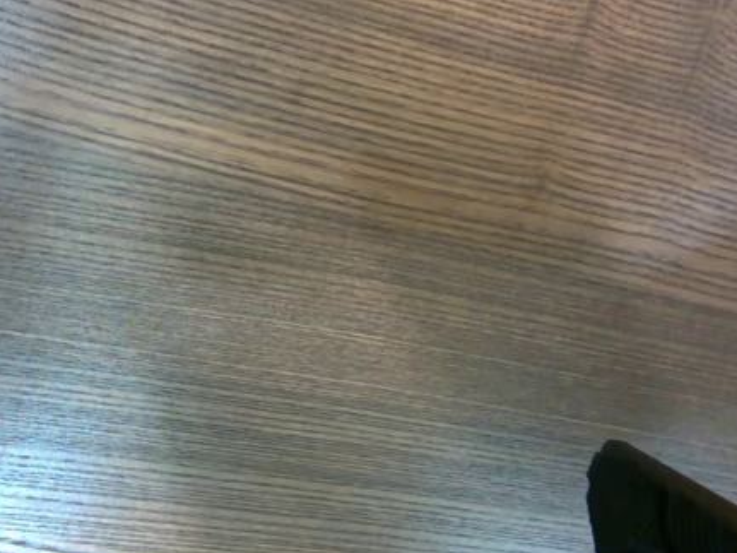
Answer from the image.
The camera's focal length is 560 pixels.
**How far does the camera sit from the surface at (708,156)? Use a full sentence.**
From the lens, the surface at (708,156) is about 182 millimeters away.

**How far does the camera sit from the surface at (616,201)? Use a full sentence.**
From the lens, the surface at (616,201) is about 178 millimeters away.

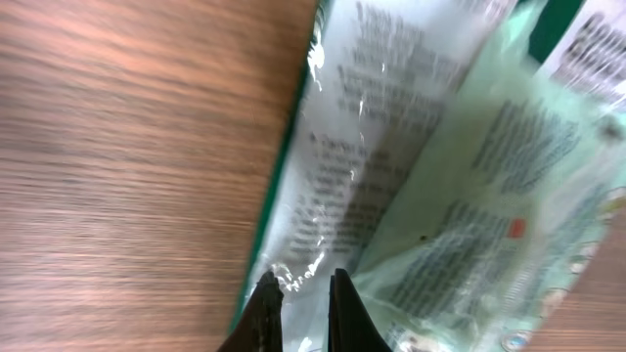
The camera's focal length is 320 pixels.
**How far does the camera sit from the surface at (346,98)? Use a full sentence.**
From the lens, the surface at (346,98) is about 99 millimeters away.

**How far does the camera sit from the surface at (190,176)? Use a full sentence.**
From the lens, the surface at (190,176) is about 96 millimeters away.

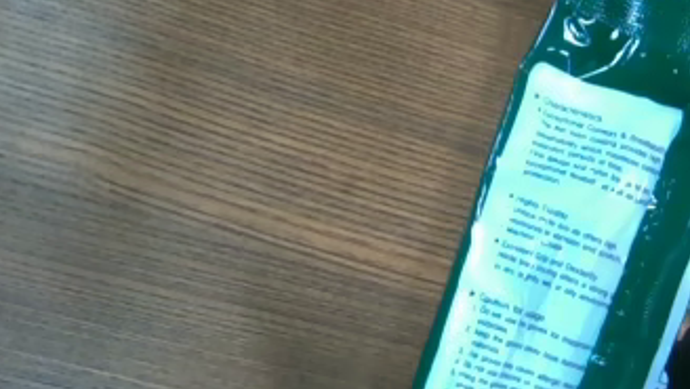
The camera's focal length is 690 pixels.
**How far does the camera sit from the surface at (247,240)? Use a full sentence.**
From the lens, the surface at (247,240) is about 230 millimeters away.

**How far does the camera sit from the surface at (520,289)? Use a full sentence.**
From the lens, the surface at (520,289) is about 224 millimeters away.

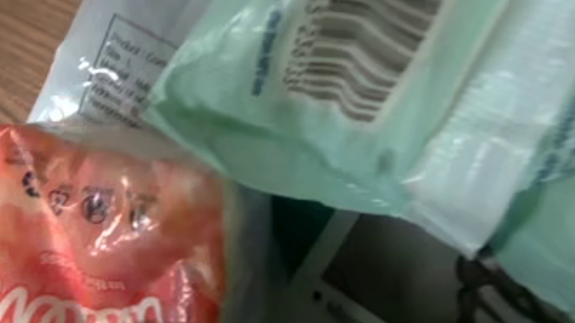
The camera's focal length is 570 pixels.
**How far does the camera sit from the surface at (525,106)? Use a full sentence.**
From the lens, the surface at (525,106) is about 62 millimeters away.

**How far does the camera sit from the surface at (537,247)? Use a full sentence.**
From the lens, the surface at (537,247) is about 71 millimeters away.

